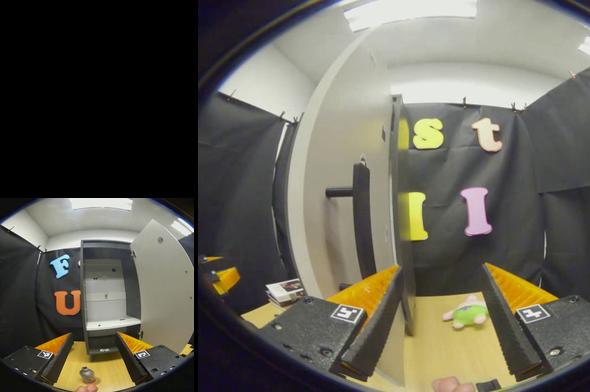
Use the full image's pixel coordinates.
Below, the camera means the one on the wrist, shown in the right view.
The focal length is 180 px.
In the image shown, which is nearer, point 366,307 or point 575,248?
point 366,307

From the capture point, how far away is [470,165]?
98.2cm

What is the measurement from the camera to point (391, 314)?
0.095m

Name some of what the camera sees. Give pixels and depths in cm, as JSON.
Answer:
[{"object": "soft toy", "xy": [467, 314], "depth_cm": 51.6}]

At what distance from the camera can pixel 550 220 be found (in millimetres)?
750

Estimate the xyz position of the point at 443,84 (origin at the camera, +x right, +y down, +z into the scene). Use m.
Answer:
(0.323, -1.035, 1.114)

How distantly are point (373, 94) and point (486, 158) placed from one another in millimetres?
904

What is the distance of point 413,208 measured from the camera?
103.9cm

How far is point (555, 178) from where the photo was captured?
0.689 metres

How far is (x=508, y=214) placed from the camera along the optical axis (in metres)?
0.889

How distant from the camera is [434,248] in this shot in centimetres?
98.5

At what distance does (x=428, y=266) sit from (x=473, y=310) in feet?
1.571

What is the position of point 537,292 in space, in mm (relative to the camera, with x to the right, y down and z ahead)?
(81, 69, 63)

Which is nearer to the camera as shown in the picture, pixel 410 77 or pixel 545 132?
pixel 545 132

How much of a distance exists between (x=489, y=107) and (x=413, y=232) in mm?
1140

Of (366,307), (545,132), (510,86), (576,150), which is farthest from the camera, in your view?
(510,86)

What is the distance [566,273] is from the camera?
55.8 centimetres

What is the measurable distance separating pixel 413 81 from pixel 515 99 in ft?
2.843
